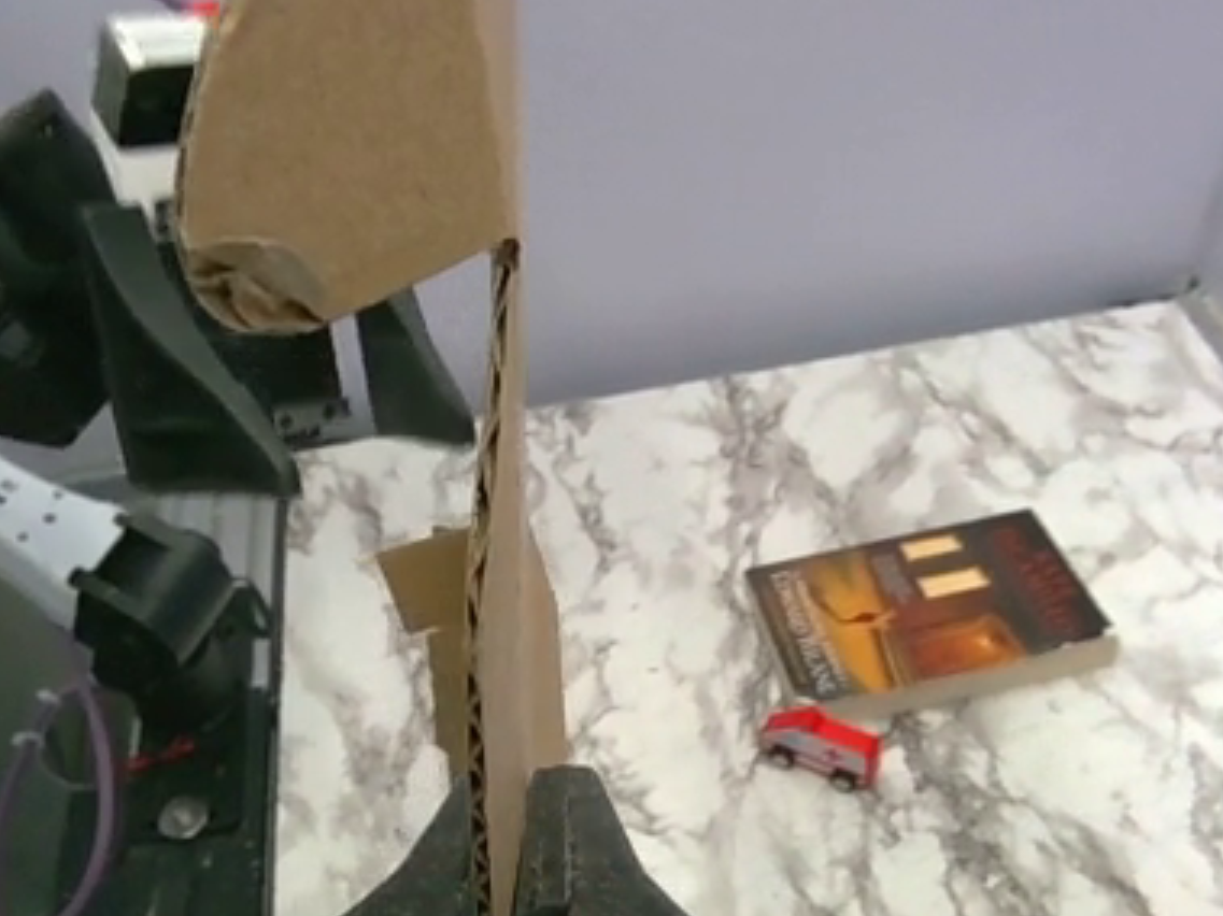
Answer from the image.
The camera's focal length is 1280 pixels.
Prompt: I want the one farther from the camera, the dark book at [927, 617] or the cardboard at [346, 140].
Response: I think the dark book.

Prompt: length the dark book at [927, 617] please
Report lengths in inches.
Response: It comes to about 7.8 in.

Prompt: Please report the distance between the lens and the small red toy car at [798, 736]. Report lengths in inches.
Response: Maybe 28.6 in.

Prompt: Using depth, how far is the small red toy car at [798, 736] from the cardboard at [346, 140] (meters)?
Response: About 0.629 m.

